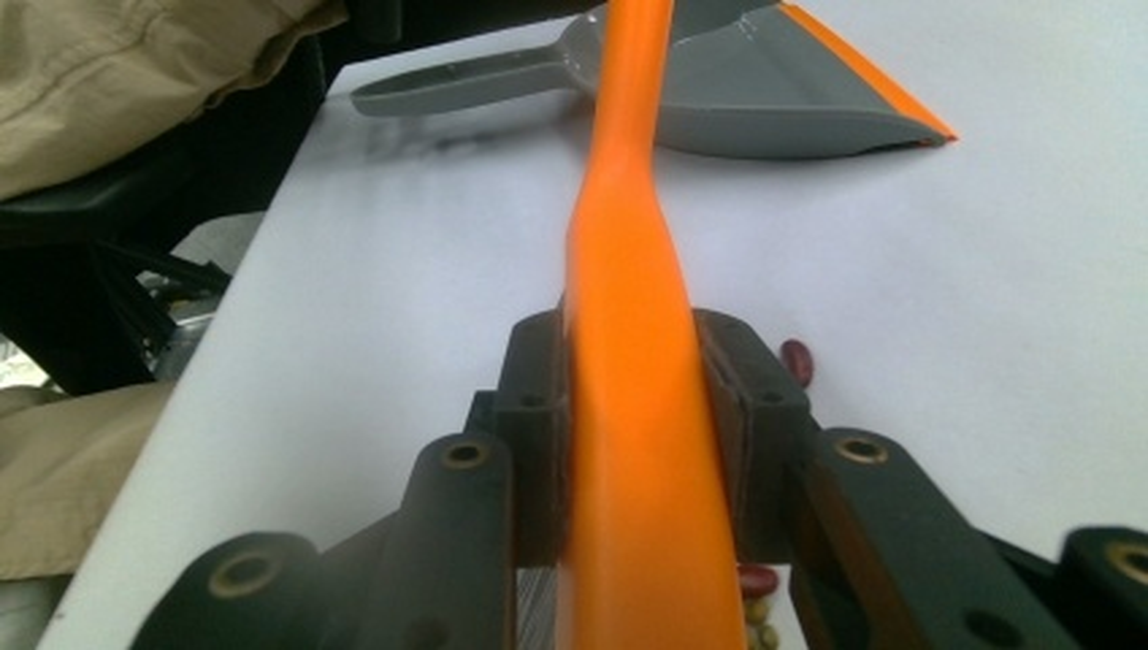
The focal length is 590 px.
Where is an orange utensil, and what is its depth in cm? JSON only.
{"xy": [648, 575], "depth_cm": 6.9}
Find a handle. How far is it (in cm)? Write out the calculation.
Pixel: (475, 82)
Edges: (356, 104), (564, 66)
Span in the image = √((564 − 356)² + (104 − 66)²) = 211 px
Real span ≈ 10.2 cm
Distance = focal length × real span / span in the image = 590 × 10.2 / 211 = 28.5 cm
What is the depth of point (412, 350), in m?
0.204
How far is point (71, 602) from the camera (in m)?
0.156
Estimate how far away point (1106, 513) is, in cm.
12.5
